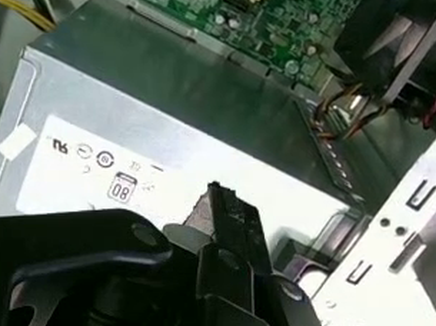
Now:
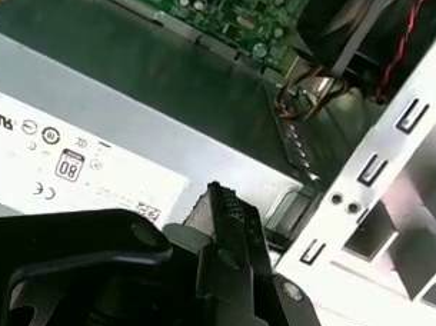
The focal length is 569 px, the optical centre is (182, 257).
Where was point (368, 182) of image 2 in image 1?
[416, 206]
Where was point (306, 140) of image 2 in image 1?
[345, 160]
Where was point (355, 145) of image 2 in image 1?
[401, 169]
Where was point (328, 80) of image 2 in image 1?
[361, 98]
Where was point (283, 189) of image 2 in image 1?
[331, 211]
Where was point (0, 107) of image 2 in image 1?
[56, 132]
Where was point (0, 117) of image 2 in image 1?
[56, 142]
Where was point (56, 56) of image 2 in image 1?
[112, 83]
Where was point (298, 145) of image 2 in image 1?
[337, 165]
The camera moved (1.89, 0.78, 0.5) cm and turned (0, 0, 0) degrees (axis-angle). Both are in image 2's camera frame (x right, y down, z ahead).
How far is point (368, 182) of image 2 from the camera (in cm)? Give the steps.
Same point in image 1: (416, 206)
Lens distortion: small
Without the rotation = (416, 206) rotated by (0, 0, 0) degrees = (416, 206)
Parallax in x = 416 - 368 = 48 px
Pixels from centre = 416 - 182 = 234 px
Depth = (focal length · move right - pixels from centre · move ahead) / parallax = (569 · 1.89 - 234 · 0.5) / 48 = (1075.41 - 117) / 48 = 958.41 / 48 = 20.0 cm
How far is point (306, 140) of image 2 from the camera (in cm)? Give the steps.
Same point in image 1: (345, 160)
Lens distortion: small
Without the rotation = (345, 160) rotated by (0, 0, 0) degrees = (345, 160)
Parallax in x = 345 - 306 = 39 px
Pixels from centre = 345 - 182 = 163 px
Depth = (focal length · move right - pixels from centre · move ahead) / parallax = (569 · 1.89 - 163 · 0.5) / 39 = (1075.41 - 81.5) / 39 = 993.91 / 39 = 25.5 cm
